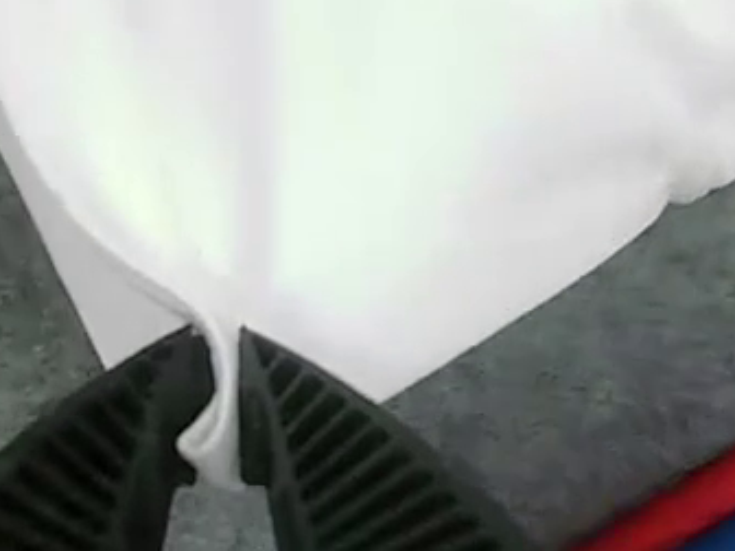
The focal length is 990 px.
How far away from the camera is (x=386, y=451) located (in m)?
0.11

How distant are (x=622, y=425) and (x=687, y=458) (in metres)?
0.02

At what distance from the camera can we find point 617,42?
0.629ft

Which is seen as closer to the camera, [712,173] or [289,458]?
[289,458]

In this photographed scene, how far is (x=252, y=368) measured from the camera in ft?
0.41

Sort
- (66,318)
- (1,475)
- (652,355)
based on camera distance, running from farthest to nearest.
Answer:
1. (652,355)
2. (66,318)
3. (1,475)

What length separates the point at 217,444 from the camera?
126 mm

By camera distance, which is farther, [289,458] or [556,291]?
[556,291]

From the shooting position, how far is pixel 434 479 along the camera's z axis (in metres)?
0.10

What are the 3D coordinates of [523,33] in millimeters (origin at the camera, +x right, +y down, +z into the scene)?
(29, -46, 188)

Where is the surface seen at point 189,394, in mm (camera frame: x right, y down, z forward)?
(-22, 15, 124)

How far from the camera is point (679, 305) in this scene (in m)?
0.23

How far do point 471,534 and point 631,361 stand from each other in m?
0.14

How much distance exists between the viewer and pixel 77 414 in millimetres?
112

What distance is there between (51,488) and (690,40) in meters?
0.15

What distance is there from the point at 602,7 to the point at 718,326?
0.08m

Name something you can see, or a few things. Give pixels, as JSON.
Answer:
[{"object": "white cloth", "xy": [388, 22]}]

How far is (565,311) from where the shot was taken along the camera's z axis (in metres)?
0.22
